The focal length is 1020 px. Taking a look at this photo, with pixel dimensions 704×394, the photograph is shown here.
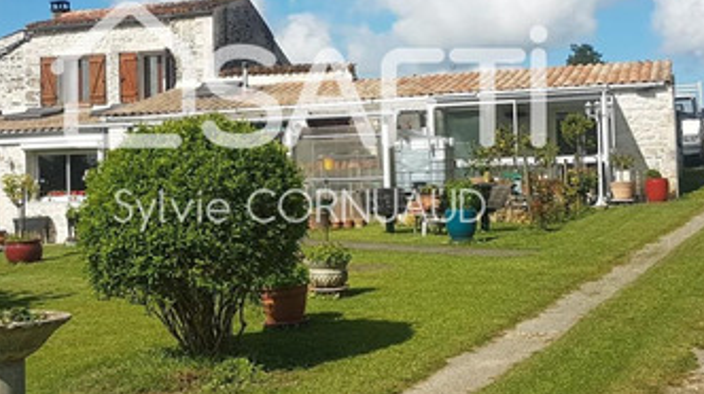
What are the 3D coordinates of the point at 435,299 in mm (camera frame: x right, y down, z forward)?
(1059, 1299, 13277)

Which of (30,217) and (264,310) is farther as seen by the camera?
(30,217)

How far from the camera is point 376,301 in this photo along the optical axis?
44.2ft

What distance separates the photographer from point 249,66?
33.6 m

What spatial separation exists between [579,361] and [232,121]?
4.00 meters

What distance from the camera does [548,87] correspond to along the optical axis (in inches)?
1033

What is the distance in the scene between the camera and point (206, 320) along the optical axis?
9.86 metres

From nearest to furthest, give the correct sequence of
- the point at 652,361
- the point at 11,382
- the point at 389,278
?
the point at 11,382 < the point at 652,361 < the point at 389,278

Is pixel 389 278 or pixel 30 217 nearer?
pixel 389 278

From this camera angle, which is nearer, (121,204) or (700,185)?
(121,204)

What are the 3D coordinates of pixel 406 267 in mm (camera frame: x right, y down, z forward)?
(846, 1112, 16430)

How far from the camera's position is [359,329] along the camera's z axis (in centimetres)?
1168

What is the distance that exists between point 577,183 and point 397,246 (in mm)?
6422

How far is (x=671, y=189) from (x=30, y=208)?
1642 cm

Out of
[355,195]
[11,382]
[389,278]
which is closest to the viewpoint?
[11,382]

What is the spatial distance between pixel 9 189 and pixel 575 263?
14830mm

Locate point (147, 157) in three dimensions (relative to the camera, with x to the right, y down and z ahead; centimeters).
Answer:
(-192, -37, 949)

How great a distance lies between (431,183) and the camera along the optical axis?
2443 cm

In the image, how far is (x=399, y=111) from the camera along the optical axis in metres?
26.4

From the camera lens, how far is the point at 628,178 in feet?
82.8

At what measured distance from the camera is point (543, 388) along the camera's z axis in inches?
332

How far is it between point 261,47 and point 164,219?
26.8 metres

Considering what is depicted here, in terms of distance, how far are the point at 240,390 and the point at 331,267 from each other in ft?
16.3
